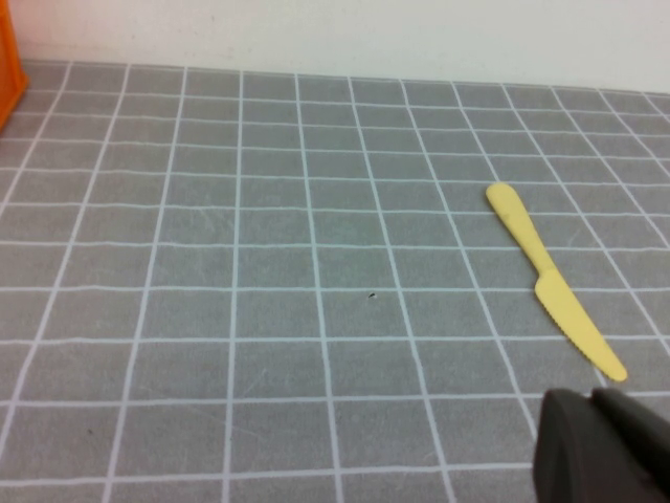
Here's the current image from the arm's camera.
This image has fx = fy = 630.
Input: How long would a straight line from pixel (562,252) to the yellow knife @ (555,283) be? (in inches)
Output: approx. 2 inches
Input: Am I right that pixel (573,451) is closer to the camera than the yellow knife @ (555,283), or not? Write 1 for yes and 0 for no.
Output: 1
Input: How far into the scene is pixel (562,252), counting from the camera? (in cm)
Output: approx. 46 centimetres
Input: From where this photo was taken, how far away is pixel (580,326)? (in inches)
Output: approx. 16 inches
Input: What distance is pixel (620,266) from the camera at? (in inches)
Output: approx. 18 inches
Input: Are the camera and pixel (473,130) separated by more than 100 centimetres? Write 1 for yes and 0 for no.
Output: 0
